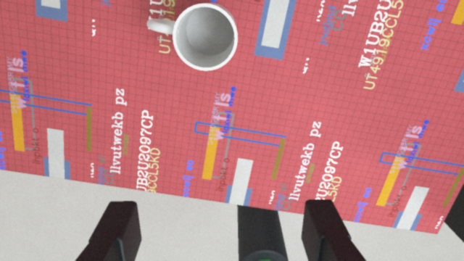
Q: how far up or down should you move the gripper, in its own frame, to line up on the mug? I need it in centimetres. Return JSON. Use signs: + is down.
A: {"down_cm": -3}
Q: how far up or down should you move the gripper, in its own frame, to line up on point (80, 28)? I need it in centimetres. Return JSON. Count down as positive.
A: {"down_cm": -3}
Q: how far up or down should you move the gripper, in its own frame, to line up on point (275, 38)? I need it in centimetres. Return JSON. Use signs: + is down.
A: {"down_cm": -2}
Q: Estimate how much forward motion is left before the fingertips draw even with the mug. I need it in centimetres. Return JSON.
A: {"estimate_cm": 34}
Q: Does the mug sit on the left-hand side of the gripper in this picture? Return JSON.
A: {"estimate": true}
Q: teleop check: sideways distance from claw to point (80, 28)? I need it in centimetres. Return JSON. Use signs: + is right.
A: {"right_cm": -19}
